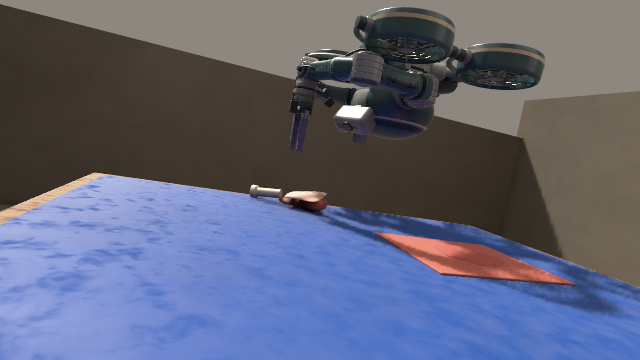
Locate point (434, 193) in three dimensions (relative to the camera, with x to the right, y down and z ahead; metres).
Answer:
(1.385, 0.163, 4.340)

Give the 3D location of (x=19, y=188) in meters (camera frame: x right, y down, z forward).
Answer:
(-2.545, 0.072, 3.039)

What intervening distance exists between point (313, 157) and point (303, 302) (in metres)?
3.391

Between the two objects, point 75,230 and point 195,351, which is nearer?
point 195,351

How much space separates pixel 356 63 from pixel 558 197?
4.154 m

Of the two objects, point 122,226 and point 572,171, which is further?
point 572,171

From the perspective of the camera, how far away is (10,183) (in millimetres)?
3015

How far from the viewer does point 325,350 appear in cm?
34.1

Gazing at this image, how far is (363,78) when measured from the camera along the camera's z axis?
2.926ft

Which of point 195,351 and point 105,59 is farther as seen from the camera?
point 105,59

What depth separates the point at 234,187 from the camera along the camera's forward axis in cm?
359.3

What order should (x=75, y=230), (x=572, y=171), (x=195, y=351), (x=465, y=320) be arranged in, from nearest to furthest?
(x=195, y=351), (x=465, y=320), (x=75, y=230), (x=572, y=171)

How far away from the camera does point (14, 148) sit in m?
2.990

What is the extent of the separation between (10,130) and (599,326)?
3.892 m

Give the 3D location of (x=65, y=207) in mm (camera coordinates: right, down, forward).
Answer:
(-452, 49, 638)

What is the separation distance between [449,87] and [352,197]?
278.3 centimetres

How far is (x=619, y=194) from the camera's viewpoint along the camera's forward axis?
3506 millimetres

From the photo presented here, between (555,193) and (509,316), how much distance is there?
170.98 inches

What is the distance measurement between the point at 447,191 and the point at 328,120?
176.4 centimetres

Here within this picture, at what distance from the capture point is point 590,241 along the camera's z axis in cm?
368.9

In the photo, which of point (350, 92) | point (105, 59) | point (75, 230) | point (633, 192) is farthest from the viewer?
point (633, 192)

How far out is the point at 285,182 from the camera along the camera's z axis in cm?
374.8

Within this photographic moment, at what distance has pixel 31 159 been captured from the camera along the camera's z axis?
9.964ft
